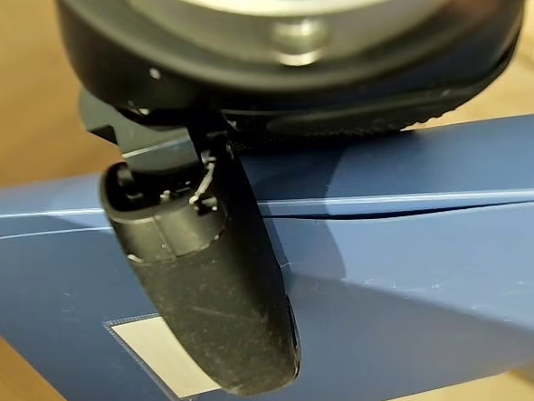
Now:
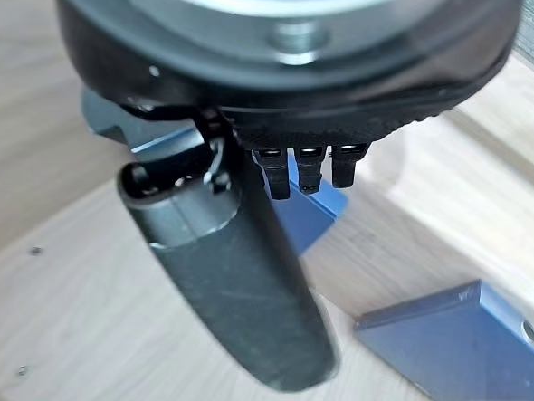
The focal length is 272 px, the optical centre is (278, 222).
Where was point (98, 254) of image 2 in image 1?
hidden
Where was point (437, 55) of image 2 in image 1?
on the gripper
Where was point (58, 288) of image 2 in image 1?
hidden
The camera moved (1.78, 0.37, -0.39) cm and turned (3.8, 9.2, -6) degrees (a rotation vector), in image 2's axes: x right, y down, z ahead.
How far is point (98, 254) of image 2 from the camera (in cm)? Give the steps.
Same point in image 1: hidden, so can't triangulate
Depth ~ 37.4 cm
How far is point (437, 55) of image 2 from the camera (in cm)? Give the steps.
Same point in image 1: it moves with the camera, so can't triangulate
Depth ~ 4.4 cm
